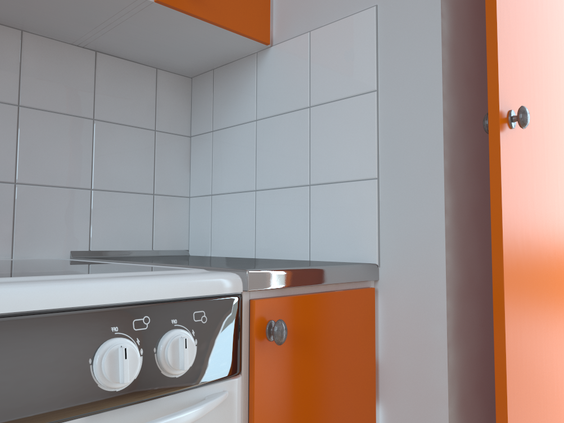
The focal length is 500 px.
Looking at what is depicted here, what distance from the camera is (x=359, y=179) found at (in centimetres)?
108

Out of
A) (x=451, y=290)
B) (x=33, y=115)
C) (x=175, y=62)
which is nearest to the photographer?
(x=451, y=290)

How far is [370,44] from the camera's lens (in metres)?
1.07

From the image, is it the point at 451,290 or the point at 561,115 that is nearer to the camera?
the point at 451,290

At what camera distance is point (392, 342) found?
3.30ft

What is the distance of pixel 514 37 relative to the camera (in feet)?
3.01

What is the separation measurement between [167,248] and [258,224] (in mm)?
328

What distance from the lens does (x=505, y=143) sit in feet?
2.87

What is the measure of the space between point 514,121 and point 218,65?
84 centimetres

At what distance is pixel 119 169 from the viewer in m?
1.35

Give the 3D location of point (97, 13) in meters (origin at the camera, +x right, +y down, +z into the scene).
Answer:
(-0.41, -0.44, 1.10)

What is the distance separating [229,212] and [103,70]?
0.51 meters

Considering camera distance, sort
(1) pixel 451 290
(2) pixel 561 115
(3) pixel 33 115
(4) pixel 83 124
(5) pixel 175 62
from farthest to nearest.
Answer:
(5) pixel 175 62 > (4) pixel 83 124 > (3) pixel 33 115 > (2) pixel 561 115 > (1) pixel 451 290

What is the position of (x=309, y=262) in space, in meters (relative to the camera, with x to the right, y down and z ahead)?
(0.06, 0.11, 1.06)

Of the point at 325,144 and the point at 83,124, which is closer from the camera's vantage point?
the point at 325,144

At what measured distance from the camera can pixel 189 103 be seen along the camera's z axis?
1525mm

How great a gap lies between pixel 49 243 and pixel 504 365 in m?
1.02

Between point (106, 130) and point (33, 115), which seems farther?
point (106, 130)

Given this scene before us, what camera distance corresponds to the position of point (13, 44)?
1.16 meters

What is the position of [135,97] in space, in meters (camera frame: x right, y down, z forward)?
(-0.41, -0.32, 1.39)

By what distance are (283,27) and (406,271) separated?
69cm

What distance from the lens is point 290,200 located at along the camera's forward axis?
121cm

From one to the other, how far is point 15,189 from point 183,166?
19.1 inches
